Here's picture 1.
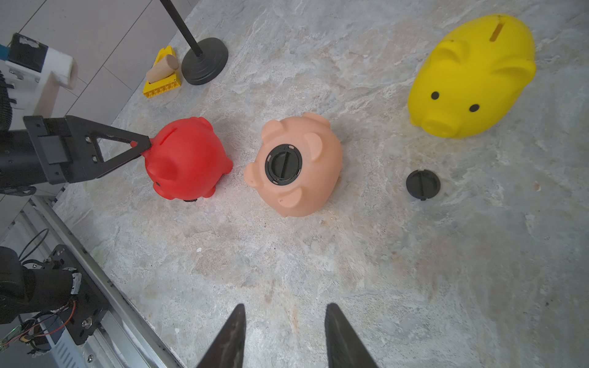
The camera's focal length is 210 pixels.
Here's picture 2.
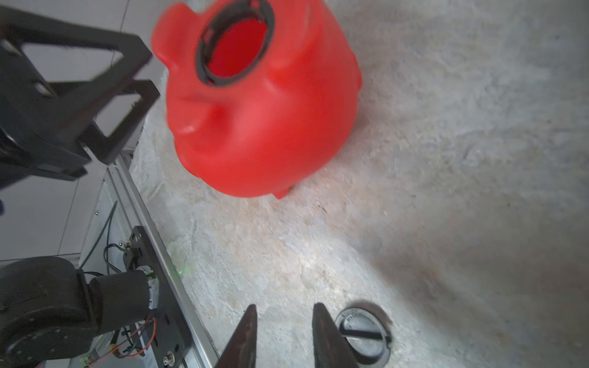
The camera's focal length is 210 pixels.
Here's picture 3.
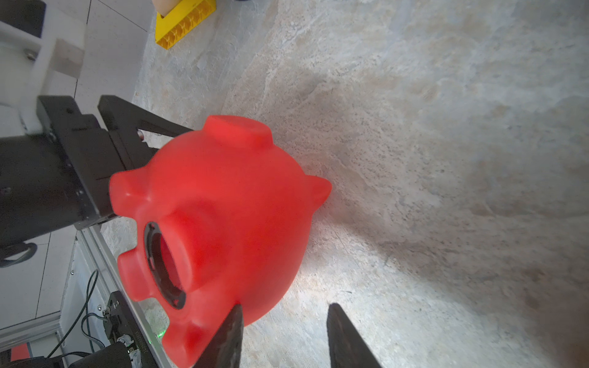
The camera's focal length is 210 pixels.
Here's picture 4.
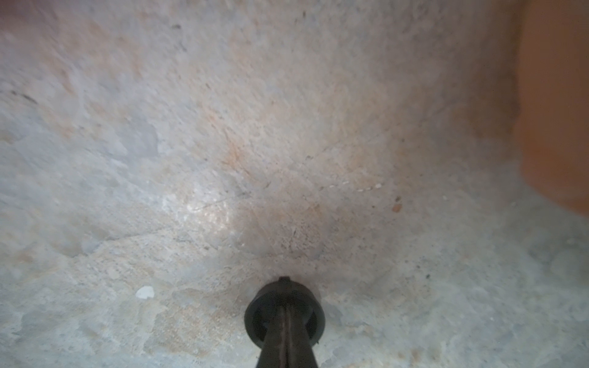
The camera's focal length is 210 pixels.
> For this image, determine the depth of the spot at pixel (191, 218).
8.7 cm
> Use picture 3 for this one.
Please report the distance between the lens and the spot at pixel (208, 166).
9.5 cm
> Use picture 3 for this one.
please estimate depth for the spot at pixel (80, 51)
15.4 cm
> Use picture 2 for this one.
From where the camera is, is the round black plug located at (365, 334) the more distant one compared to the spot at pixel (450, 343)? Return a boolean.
true
